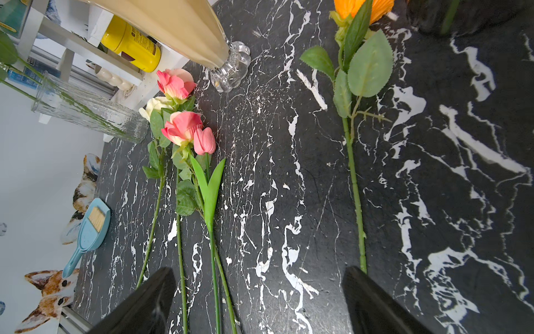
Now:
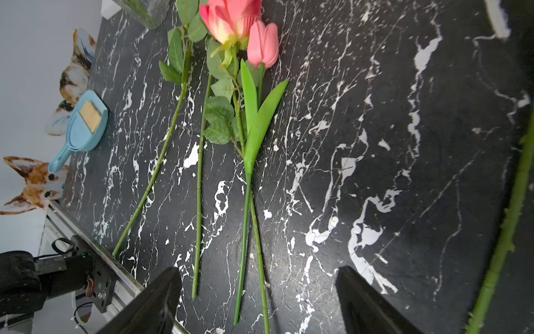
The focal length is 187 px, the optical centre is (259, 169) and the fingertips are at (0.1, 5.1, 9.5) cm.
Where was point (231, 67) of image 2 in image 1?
[188, 159]
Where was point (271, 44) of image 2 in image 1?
[207, 140]
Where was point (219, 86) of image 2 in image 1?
[184, 173]
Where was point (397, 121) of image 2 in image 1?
[289, 169]
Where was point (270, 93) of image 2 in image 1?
[214, 170]
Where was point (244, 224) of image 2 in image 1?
[214, 275]
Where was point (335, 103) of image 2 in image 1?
[254, 167]
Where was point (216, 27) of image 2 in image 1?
[174, 138]
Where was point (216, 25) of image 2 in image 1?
[173, 137]
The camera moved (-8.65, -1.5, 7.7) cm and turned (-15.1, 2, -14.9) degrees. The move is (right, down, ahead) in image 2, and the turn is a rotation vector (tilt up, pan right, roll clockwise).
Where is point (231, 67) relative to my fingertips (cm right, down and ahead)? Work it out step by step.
Same point in image 1: (188, 159)
Lens distortion: small
With the camera's turn undone = (188, 159) rotated by (15.1, -2, 14.9) degrees = (188, 87)
Parallax in x = 188 − 231 = -43 px
Pixels from centre = 188 − 259 = -71 px
Depth = (focal length × move right − pixels from centre × move ahead) / parallax = (187 × (-8.65) − (-71) × 7.7) / (-43) = (-1617.55 − (-546.7)) / (-43) = -1070.85 / (-43) = 24.9 cm
Right of the camera ≈ -3.7 cm
Down from the camera ≈ -12.6 cm
Offset = (right, down, depth) − fingertips = (-3.7, -12.6, 24.9) − (0.1, 5.1, 9.5) = (-3.8, -17.7, 15.4) cm
Between the fingers? no
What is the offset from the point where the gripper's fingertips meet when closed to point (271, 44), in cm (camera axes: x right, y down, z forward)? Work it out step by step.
Same point in image 1: (207, 140)
Lens distortion: small
With the camera's turn undone = (207, 140) rotated by (15.1, -2, 14.9) degrees = (212, 71)
Parallax in x = 212 − 271 = -59 px
Pixels from centre = 212 − 259 = -47 px
Depth = (focal length × move right − pixels from centre × move ahead) / parallax = (187 × (-8.65) − (-47) × 7.7) / (-59) = (-1617.55 − (-361.9)) / (-59) = -1255.65 / (-59) = 21.3 cm
Right of the camera ≈ 1.4 cm
Down from the camera ≈ -13.3 cm
Offset = (right, down, depth) − fingertips = (1.4, -13.3, 21.3) − (0.1, 5.1, 9.5) = (1.3, -18.4, 11.8) cm
Between the fingers? no
